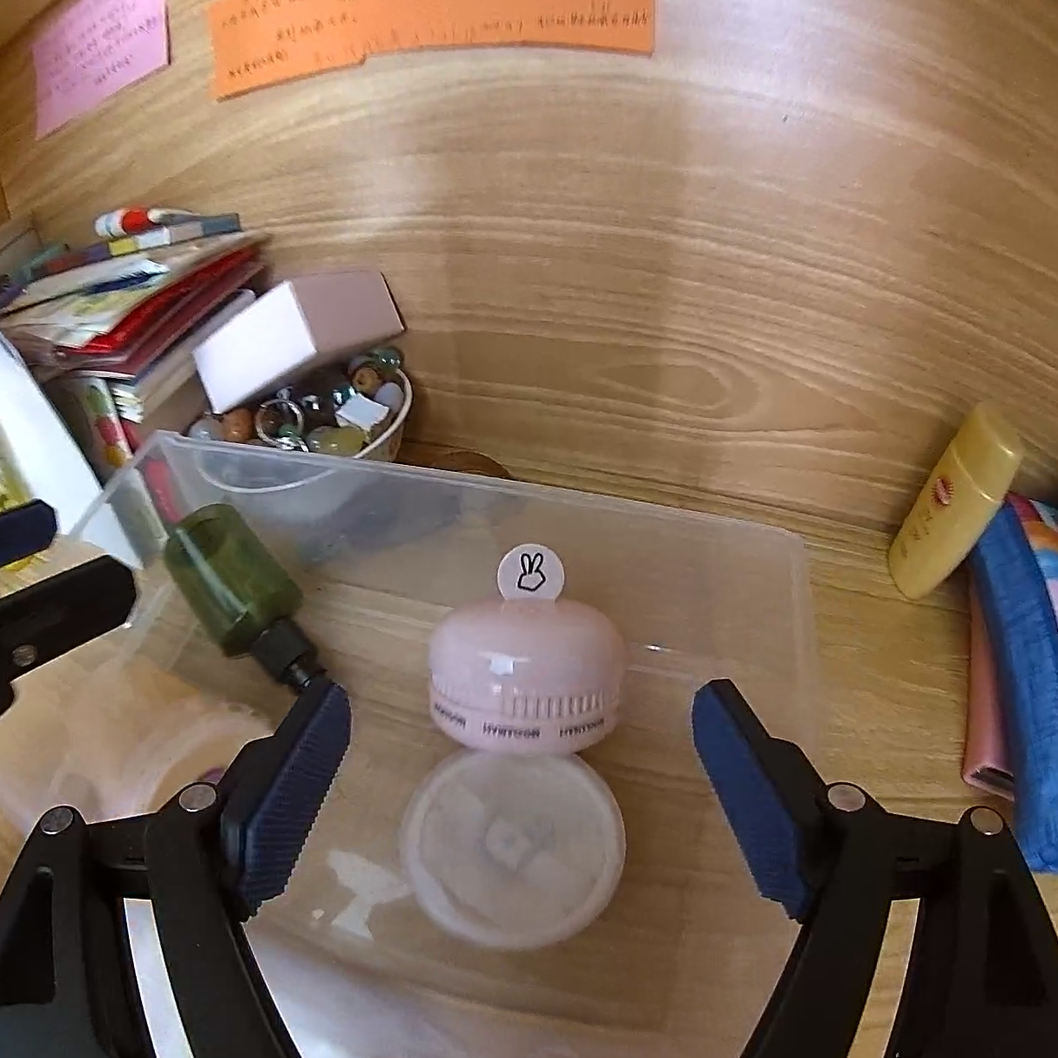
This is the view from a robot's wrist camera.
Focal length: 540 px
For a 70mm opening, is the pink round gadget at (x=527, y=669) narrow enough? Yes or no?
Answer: Yes.
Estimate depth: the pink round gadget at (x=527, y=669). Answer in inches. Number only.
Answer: 6
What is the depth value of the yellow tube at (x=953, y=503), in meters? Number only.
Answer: 0.18
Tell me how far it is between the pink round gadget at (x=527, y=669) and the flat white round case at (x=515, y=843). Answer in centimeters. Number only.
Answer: 5
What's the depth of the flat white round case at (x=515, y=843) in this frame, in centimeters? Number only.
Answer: 13
